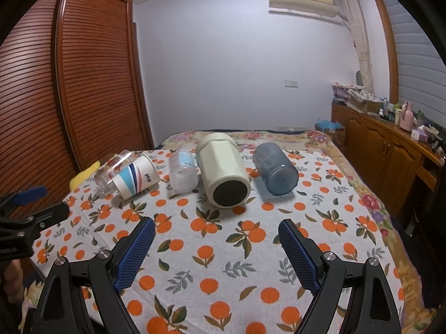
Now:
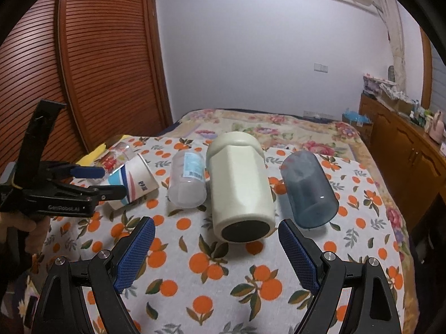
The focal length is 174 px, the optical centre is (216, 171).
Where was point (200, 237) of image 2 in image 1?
[196, 209]
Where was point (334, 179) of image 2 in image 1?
[298, 164]
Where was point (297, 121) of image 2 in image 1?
[271, 135]
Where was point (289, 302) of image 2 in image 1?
[274, 242]
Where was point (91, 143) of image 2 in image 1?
[84, 163]
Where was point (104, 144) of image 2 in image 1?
[98, 162]
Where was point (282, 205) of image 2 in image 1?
[258, 185]
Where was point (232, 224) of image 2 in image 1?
[220, 185]
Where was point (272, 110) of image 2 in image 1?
[247, 128]
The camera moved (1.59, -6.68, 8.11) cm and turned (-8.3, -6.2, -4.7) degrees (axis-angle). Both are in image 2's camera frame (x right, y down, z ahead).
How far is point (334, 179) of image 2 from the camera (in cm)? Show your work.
Match in image 1: (298, 164)
Lens distortion: too large to triangulate
Depth by eye ≈ 27.6 cm
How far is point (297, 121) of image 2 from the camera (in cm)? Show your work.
Match in image 1: (271, 135)
Lens distortion: too large to triangulate
Depth by eye ≈ 115.9 cm
